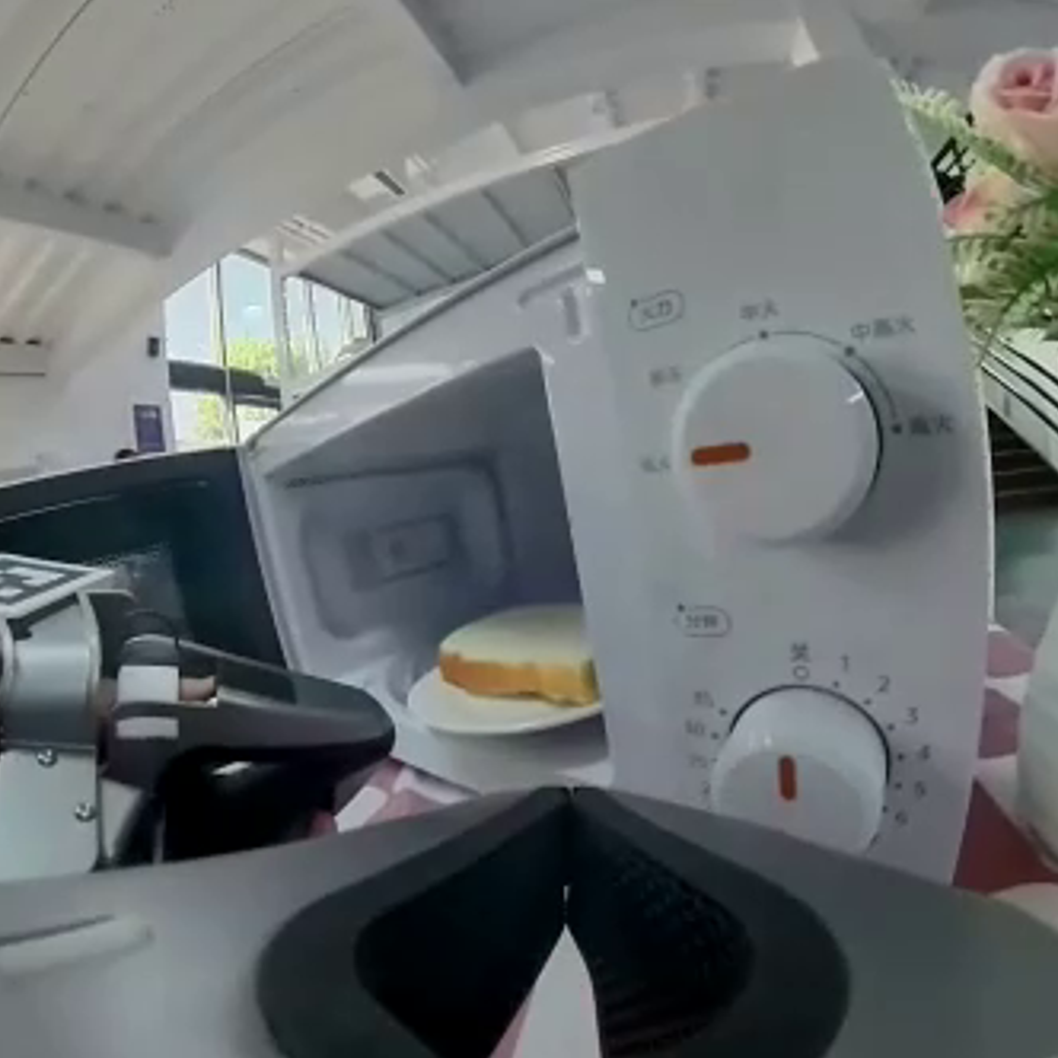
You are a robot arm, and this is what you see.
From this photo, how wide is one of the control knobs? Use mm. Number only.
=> 38
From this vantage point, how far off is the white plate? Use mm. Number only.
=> 246
